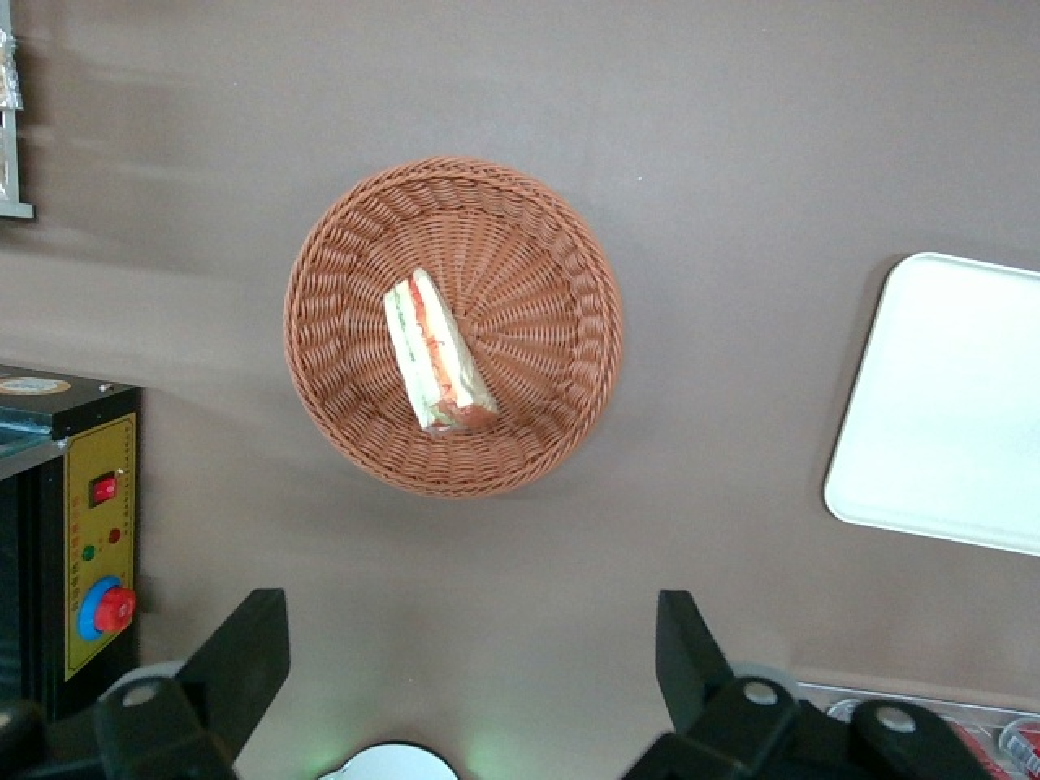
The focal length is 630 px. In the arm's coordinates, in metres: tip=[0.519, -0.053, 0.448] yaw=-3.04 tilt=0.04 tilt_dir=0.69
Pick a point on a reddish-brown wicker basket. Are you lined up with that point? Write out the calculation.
Reddish-brown wicker basket: pixel (514, 260)
Spot straight below the gripper: (522, 368)
Offset right in the picture ≈ -0.006 m
Offset up in the picture ≈ 0.098 m
Picture right, in the arm's axes = (cos(yaw), sin(yaw)) = (cos(-3.04), sin(-3.04)) = (-0.995, -0.101)
Picture up, in the arm's axes = (-sin(yaw), cos(yaw)) = (0.101, -0.995)
Move = offset right · picture right + offset up · picture up = -0.006 · (-0.995, -0.101) + 0.098 · (0.101, -0.995) = (0.016, -0.097) m
New position = tip + move = (0.519, -0.053) + (0.016, -0.097) = (0.535, -0.150) m
Distance to move = √(0.016² + (-0.097)²) = 0.098 m
Lined up (within 0.02 m)? 0.098 ≥ 0.02, so no
